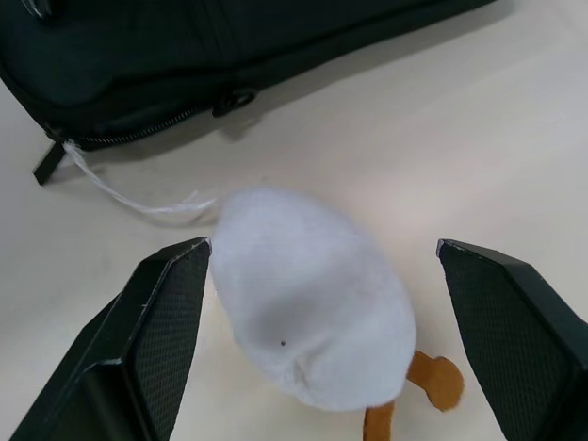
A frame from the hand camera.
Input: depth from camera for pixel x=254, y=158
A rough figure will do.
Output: 16 cm or so.
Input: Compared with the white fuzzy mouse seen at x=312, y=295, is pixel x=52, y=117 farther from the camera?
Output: Yep.
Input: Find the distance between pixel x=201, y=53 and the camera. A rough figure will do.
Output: Approximately 14 cm.
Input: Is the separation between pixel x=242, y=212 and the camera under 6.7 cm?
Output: Nope.
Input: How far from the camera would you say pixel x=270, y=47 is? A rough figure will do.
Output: It's 16 cm away.
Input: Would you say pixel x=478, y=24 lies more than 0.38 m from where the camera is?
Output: Nope.
